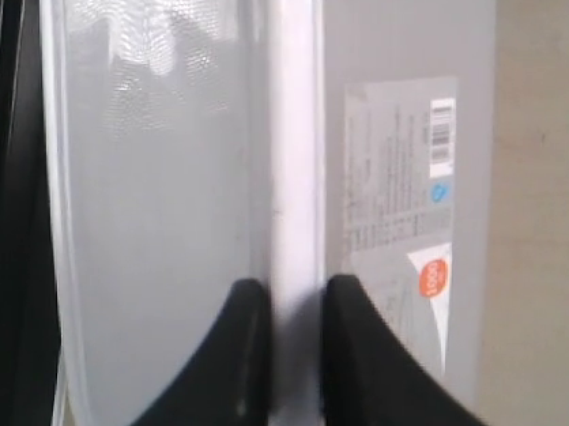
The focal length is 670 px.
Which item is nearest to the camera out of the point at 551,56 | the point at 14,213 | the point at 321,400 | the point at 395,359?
the point at 395,359

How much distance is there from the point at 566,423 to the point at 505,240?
0.051 m

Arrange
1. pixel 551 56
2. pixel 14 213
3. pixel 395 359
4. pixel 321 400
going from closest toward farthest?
1. pixel 395 359
2. pixel 321 400
3. pixel 551 56
4. pixel 14 213

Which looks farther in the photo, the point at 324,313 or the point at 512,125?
the point at 512,125

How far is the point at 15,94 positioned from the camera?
335 millimetres

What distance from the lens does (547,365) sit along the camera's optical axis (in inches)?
7.57

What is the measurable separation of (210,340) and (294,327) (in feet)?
0.077

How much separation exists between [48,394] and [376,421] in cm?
33.7

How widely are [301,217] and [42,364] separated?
29.7cm

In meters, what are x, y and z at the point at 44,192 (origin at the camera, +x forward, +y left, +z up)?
(0.351, 0.124, 0.011)

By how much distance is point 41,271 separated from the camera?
0.359m

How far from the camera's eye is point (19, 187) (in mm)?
344

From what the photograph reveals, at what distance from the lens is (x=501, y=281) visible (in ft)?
0.665

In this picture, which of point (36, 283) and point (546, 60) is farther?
point (36, 283)

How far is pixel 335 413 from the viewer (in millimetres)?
101

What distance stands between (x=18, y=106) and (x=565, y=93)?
0.855 ft

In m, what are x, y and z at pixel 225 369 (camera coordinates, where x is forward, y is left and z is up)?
(0.087, 0.007, -0.020)

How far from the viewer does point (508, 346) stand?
0.201m

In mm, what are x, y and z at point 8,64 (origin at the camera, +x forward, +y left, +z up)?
(335, 139, 75)

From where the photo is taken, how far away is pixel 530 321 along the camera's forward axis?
0.196 metres

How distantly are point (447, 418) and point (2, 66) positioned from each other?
1.047 feet

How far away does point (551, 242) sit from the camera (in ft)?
0.631

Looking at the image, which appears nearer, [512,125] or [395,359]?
[395,359]
